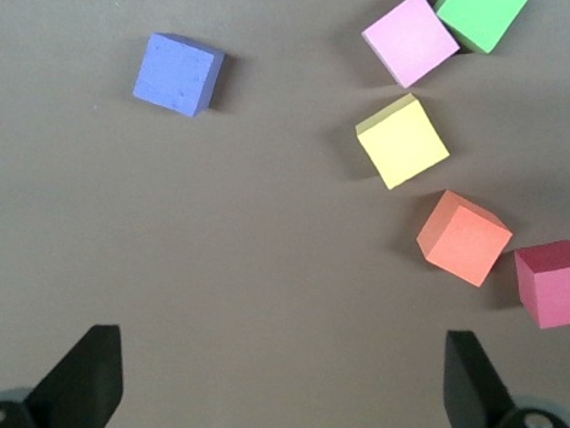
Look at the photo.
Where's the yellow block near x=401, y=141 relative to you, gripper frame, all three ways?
85 mm to the right, then 41 mm up, then 342 mm forward.
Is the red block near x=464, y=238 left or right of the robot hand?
Right.
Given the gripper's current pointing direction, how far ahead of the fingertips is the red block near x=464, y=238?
352 mm.
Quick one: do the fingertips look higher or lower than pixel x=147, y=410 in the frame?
Higher.
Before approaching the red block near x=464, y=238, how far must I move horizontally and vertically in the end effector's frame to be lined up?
147 mm to the right, then 51 mm down.
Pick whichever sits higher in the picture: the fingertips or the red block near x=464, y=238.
The red block near x=464, y=238.
